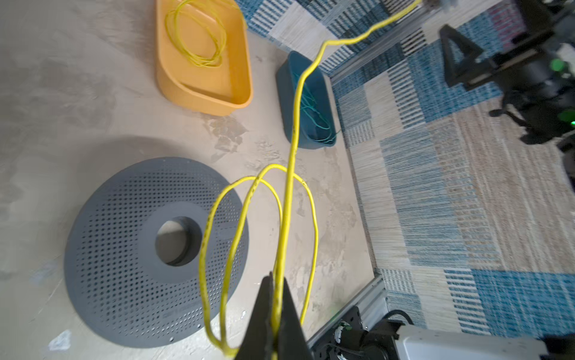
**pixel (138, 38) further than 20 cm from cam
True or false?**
True

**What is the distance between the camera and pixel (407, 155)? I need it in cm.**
Around 65.8 cm.

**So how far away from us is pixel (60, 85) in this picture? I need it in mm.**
Around 258 mm.

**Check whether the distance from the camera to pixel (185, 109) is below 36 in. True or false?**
True

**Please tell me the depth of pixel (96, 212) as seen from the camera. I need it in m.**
Its depth is about 0.203 m.

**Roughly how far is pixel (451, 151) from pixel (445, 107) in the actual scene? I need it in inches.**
Roughly 4.8 in.

